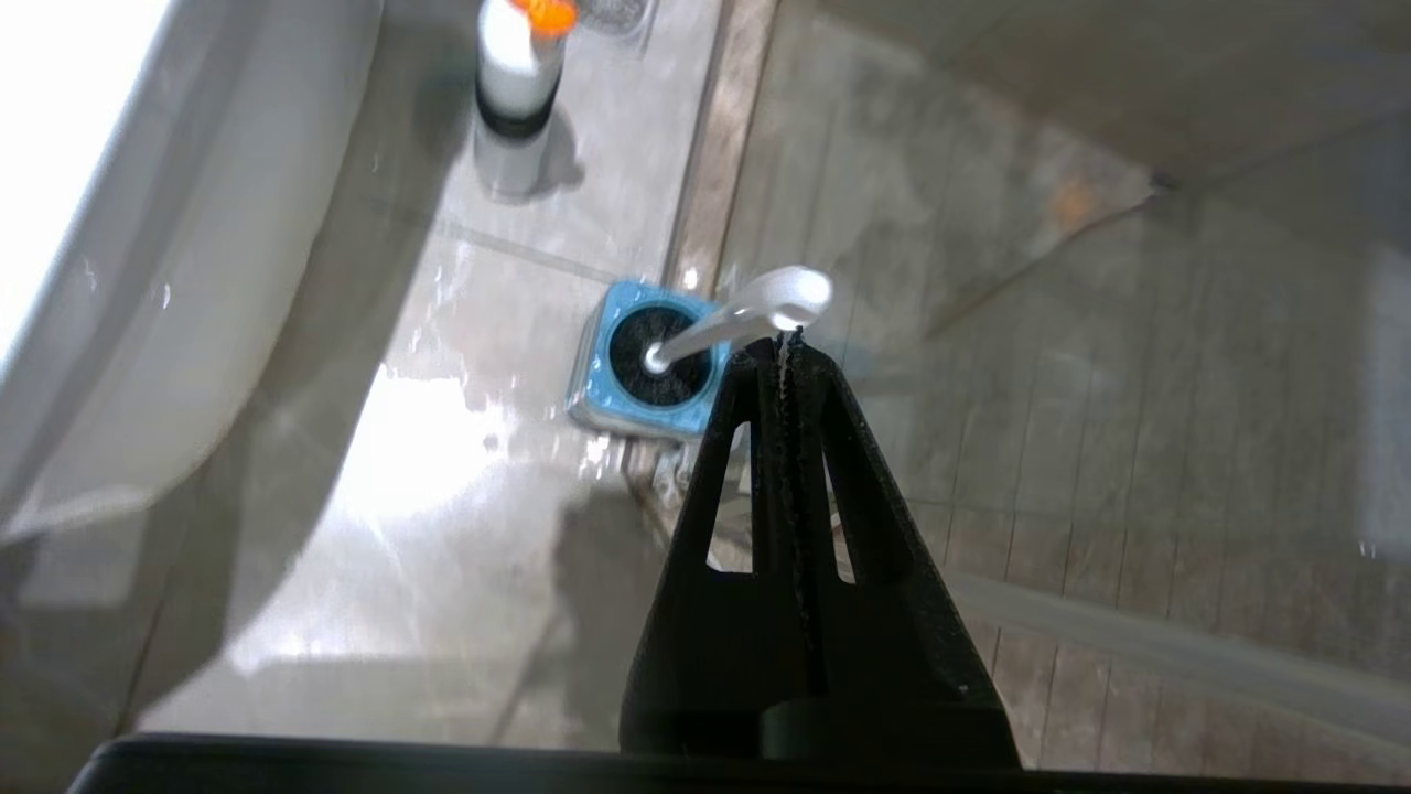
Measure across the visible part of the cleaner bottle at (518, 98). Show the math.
Actual size: about 5.6 cm
Opposite edges: (476, 97), (553, 100)
Apparent size = sqrt((553 - 476)^2 + (100 - 97)^2) = 77 px
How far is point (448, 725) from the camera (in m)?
0.63
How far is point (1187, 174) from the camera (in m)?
0.91
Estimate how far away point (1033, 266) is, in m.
0.84
